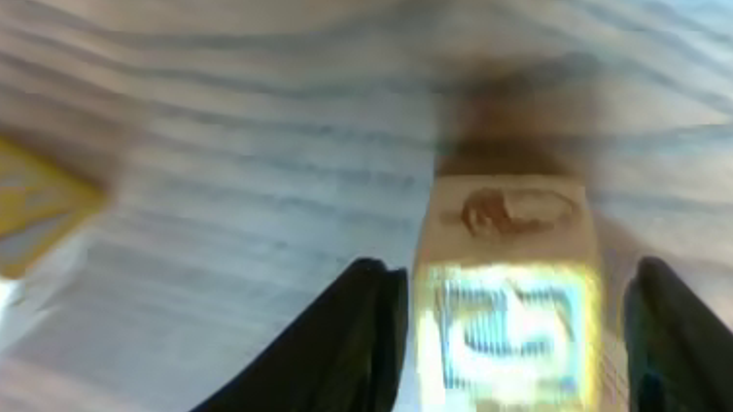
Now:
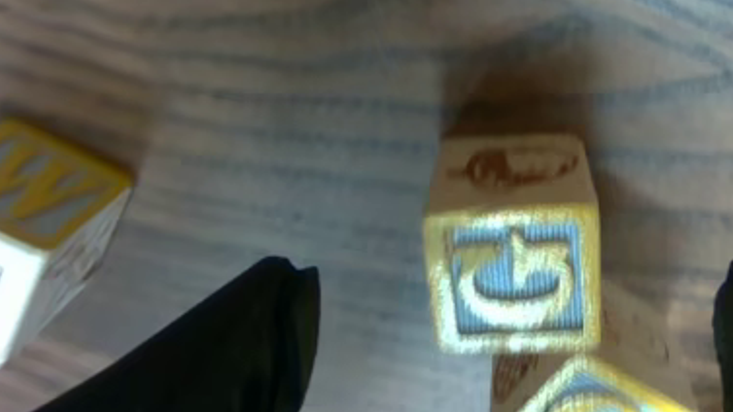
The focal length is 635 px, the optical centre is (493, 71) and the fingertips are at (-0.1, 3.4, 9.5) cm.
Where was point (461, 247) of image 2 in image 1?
[452, 297]
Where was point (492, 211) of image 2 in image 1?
[486, 263]
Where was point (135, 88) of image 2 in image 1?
[112, 105]
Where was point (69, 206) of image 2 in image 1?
[38, 229]
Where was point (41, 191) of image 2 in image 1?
[10, 213]
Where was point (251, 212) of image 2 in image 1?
[233, 239]
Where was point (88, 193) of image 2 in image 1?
[59, 213]
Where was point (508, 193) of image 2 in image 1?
[504, 243]
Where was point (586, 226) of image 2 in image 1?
[585, 285]
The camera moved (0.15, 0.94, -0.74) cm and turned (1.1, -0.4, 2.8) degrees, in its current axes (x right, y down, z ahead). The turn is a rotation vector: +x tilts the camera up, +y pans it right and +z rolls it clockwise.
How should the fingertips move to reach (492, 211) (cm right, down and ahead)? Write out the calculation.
In image 1: (486, 263)
Lens distortion: small
Without the rotation = (486, 263) rotated by (-1.1, 0.4, -2.8) degrees = (500, 276)
Disparity in y = 276 - 211 = 65 px
Pixels from centre = 276 - 71 = 205 px
Depth = (focal length * move down - pixels from centre * move ahead) / disparity = (635 * 0.94 - 205 * (-0.74)) / 65 = (596.9 - (-151.7)) / 65 = 748.6 / 65 = 11.5 cm
Right of the camera = (x - centre x) * depth / focal length = (492 - 493) * 11.5 / 635 = 0.0 cm
Down from the camera = (y - centre y) * depth / focal length = (211 - 71) * 11.5 / 635 = 2.5 cm
From the fingertips = (right, down, depth) - fingertips = (0.0, 2.5, 11.5) - (-0.1, 3.4, 9.5) = (0.1, -0.9, 2.0) cm
Between the fingers? no
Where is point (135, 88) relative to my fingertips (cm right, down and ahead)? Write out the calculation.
In image 1: (112, 105)
Lens distortion: small
Without the rotation = (112, 105) rotated by (-1.1, 0.4, -2.8) degrees = (120, 135)
Disparity in y = 135 - 88 = 47 px
Pixels from centre = 135 - 71 = 64 px
Depth = (focal length * move down - pixels from centre * move ahead) / disparity = (635 * 0.94 - 64 * (-0.74)) / 47 = (596.9 - (-47.36)) / 47 = 644.26 / 47 = 13.7 cm
Right of the camera = (x - centre x) * depth / focal length = (135 - 493) * 13.7 / 635 = -7.7 cm
Down from the camera = (y - centre y) * depth / focal length = (88 - 71) * 13.7 / 635 = 0.4 cm
From the fingertips = (right, down, depth) - fingertips = (-7.7, 0.4, 13.7) - (-0.1, 3.4, 9.5) = (-7.6, -3.0, 4.2) cm
Between the fingers? no
